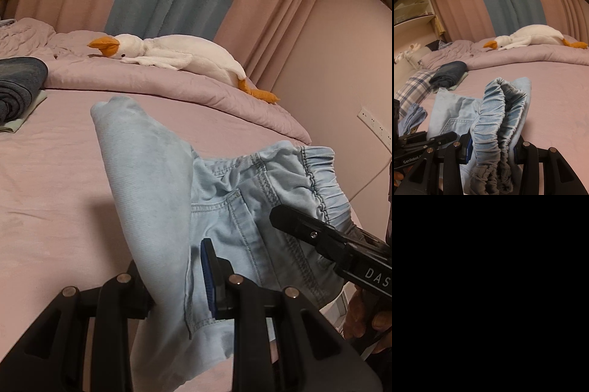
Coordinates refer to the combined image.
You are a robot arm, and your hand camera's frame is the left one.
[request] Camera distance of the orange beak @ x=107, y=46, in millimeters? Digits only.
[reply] 440
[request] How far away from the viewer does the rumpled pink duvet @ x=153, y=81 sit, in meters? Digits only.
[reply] 0.444
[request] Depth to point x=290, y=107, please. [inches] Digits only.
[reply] 48.6
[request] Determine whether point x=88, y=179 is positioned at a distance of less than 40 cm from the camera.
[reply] yes
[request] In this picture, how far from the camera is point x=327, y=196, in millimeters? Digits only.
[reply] 116
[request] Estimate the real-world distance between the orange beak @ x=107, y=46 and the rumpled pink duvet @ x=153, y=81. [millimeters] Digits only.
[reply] 284
